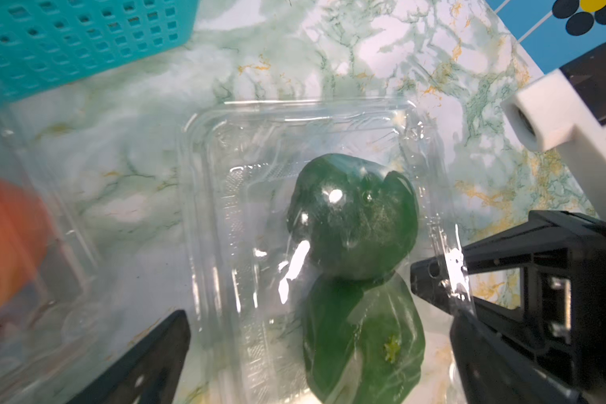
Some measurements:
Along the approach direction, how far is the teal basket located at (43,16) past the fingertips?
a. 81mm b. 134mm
a.
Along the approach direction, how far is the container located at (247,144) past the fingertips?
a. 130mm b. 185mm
a.
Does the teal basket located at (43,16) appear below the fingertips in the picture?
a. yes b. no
b.
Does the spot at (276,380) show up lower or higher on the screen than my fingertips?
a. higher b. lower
b.
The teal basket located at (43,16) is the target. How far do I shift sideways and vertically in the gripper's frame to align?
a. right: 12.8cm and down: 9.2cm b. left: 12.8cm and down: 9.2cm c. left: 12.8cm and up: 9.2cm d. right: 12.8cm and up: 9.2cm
c.
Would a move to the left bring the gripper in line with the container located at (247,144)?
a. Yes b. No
a.
